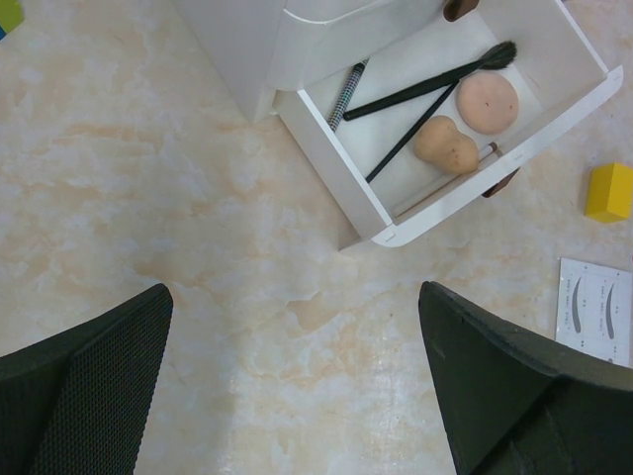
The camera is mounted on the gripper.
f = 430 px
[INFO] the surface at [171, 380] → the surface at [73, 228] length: 14 cm
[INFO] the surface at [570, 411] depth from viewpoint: 7 cm
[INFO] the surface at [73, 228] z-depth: 31 cm
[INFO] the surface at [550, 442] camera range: 7 cm
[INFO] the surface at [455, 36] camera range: 41 cm
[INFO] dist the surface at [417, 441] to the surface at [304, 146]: 26 cm
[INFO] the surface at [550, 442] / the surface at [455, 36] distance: 41 cm
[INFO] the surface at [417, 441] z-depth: 36 cm
